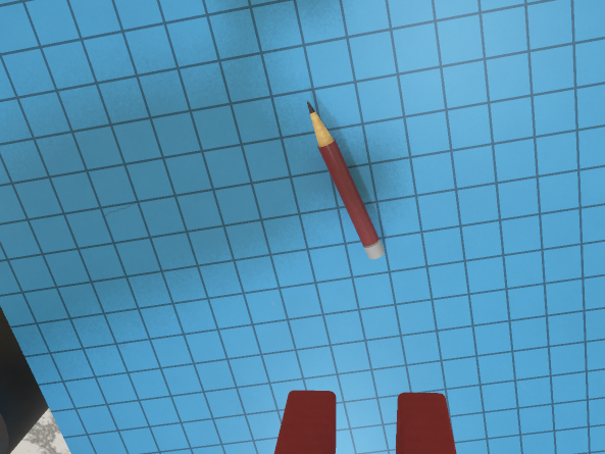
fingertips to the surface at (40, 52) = Left 155 millimeters, up 62 millimeters, forward 173 millimeters
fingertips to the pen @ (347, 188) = 165 millimeters
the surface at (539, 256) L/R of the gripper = Right
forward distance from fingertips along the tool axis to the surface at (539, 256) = 174 millimeters
